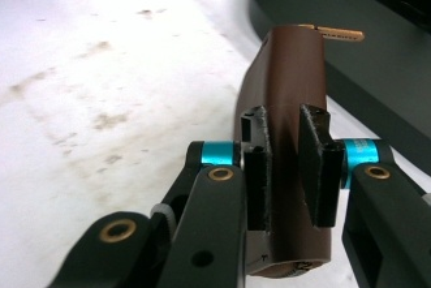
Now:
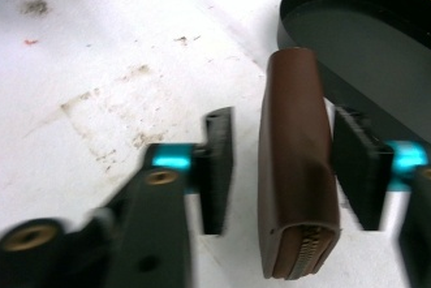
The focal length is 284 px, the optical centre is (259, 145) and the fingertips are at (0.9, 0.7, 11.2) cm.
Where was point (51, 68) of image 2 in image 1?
out of view
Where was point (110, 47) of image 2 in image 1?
[65, 22]
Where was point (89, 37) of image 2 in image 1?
[41, 10]
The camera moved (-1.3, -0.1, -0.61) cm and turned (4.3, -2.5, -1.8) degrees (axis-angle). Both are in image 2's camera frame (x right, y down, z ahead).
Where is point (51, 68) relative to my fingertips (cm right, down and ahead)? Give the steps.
Match in image 1: out of view, so can't triangulate
Depth ≈ 24.2 cm
Right of the camera ≈ -18.0 cm
Down from the camera ≈ -6.7 cm
Offset = (right, down, depth) - fingertips = (-18.0, -6.7, 24.2) - (0.9, 0.7, 11.2) = (-18.9, -7.4, 13.0) cm
Is that point where the fingertips would close? no
